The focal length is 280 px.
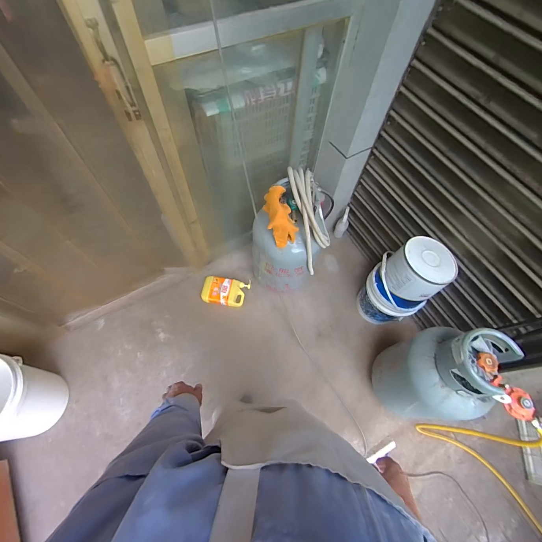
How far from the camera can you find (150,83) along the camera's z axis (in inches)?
29.08

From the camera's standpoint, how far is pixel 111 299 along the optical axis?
144.2cm

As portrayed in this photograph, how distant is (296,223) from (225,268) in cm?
70.0

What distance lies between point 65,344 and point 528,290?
2.048 meters

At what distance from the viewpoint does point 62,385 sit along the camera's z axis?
4.249 ft

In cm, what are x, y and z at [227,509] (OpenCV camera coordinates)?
(-3.3, 17.8, 20.8)

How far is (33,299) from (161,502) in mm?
1393

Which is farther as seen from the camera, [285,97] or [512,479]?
[512,479]

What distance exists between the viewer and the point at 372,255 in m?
1.725

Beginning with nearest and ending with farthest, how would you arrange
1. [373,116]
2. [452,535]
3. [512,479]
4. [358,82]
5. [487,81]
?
[487,81], [358,82], [373,116], [452,535], [512,479]

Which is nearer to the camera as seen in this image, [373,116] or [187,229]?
[373,116]

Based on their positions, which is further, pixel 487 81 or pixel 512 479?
pixel 512 479

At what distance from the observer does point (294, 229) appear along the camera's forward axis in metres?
1.058

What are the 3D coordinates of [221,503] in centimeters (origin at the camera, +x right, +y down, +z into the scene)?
(-3.8, 17.7, 21.2)

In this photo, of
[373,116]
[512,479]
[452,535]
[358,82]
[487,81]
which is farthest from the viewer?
[512,479]

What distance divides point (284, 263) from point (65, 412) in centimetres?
121.0

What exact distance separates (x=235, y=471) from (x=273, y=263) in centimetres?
100.6

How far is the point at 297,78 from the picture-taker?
1.035 meters

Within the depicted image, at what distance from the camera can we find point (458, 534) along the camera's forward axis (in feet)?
4.161

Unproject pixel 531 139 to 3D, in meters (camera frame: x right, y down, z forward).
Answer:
(0.736, -0.372, 0.786)

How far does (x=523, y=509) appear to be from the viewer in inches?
51.30

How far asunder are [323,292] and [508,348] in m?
0.934

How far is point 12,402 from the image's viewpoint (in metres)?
1.004
